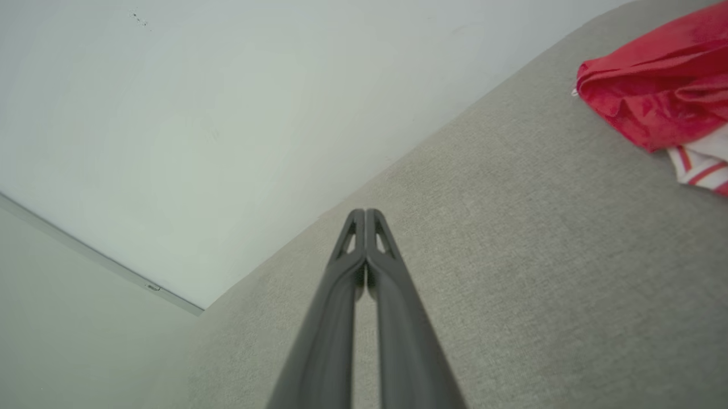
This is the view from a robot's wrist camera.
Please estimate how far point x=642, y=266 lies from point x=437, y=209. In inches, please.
6.5

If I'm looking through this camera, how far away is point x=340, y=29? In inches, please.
21.5

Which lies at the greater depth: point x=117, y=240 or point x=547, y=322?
point x=117, y=240

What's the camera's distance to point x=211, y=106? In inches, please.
25.3

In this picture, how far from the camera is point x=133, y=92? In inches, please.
24.9

